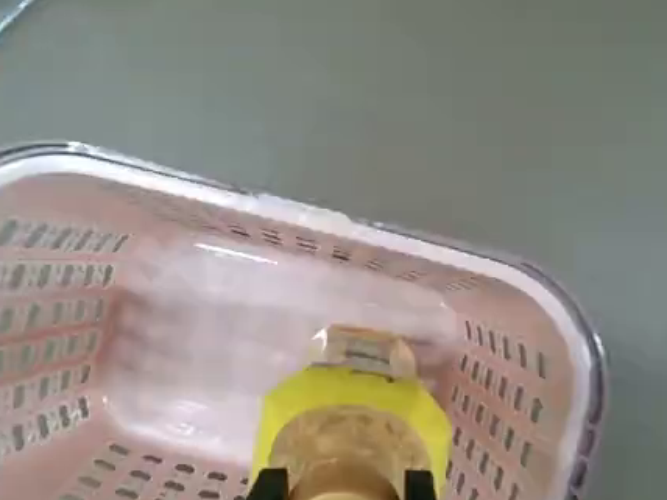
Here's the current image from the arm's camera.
Between the spot at (5, 351) and the spot at (139, 161), the one lying at greater depth is the spot at (5, 351).
Straight-line distance, the spot at (139, 161) to the spot at (5, 351): 131 mm.
From the lens, the spot at (169, 218) is about 387 mm away.
In the comparison between the spot at (281, 436) and the spot at (600, 116), the closer to the camera is the spot at (281, 436).
In camera coordinates, the spot at (326, 114) has a depth of 427 mm.
